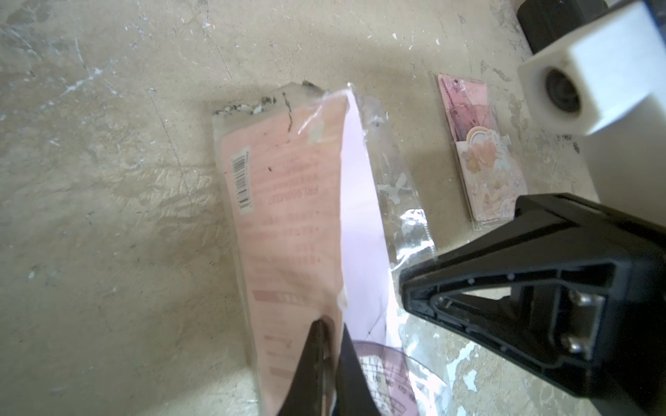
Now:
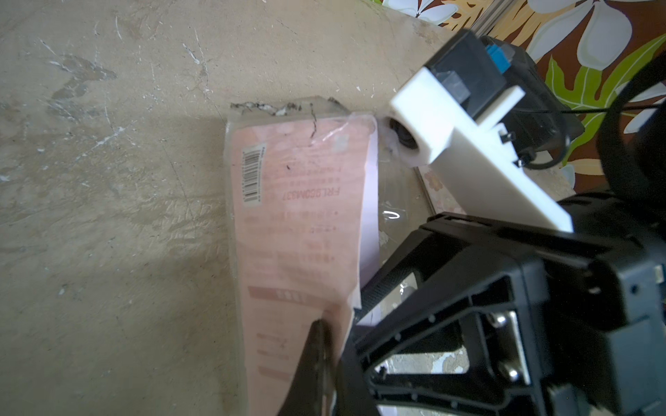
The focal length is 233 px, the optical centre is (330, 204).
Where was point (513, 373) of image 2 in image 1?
moved
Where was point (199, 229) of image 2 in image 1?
[195, 206]
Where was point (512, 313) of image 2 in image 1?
moved
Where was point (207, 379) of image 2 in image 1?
[202, 377]
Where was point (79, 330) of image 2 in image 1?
[54, 320]
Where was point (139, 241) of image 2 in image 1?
[124, 218]
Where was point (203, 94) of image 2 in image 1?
[202, 30]
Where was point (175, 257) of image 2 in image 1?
[166, 239]
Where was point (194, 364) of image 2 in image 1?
[188, 361]
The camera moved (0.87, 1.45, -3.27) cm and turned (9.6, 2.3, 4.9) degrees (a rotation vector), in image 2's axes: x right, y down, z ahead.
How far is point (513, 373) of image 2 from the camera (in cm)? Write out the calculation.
In image 1: it moved, so can't triangulate
Depth by eye ≈ 8.6 cm
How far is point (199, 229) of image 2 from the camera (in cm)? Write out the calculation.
In image 1: (195, 206)
Lens distortion: small
Corrected for the turn = (195, 206) rotated by (-9.6, -2.3, -4.9) degrees = (182, 259)
Shift in y = 259 − 229 = 30 px
Pixels from centre = 259 − 204 = 55 px
Depth = (focal length × move down − pixels from centre × move ahead) ÷ shift = (233 × 1.45 − 55 × (-3.27)) ÷ 30 = (337.85 − (-179.85)) ÷ 30 = 517.7 ÷ 30 = 17.3 cm
